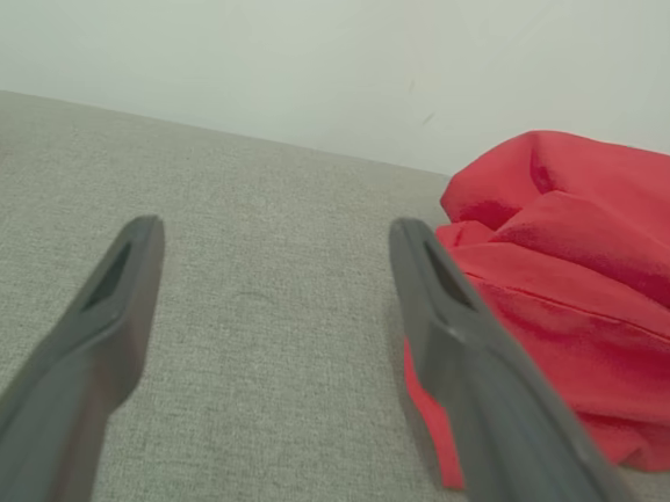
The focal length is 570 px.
How much distance separates the camera from pixel (2, 312)? No need to be exact. 25 cm
Give an estimate of the distance between pixel (163, 416) and pixel (617, 318). No need to be exact. 21 cm
How far off is pixel (374, 463) from pixel (590, 464)? No need to be exact. 19 cm
Depth check: which is nearer the camera, pixel (624, 95) or pixel (163, 416)? pixel (163, 416)
Now determine: pixel (209, 74) or pixel (617, 318), which is farther from the camera? pixel (209, 74)
Need depth of pixel (590, 464) from the camera. No need to be exact. 7 cm
